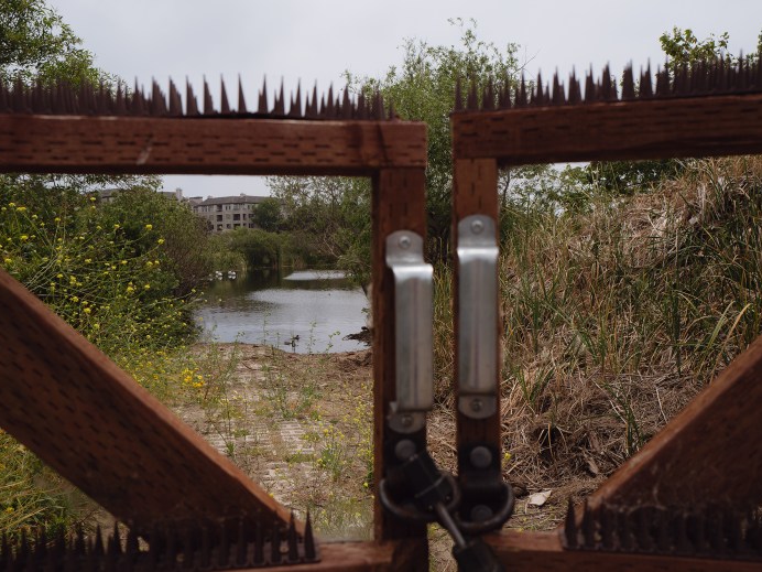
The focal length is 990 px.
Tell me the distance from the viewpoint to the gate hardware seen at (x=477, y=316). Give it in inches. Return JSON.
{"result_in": 32.6}
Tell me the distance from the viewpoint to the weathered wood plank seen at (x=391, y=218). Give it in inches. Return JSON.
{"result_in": 33.2}
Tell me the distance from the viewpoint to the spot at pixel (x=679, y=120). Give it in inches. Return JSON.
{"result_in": 32.8}
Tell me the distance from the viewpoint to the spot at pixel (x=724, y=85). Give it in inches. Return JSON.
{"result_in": 32.8}
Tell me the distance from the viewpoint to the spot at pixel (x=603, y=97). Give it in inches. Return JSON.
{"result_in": 33.0}
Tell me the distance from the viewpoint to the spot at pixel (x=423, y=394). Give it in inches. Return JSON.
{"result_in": 32.6}
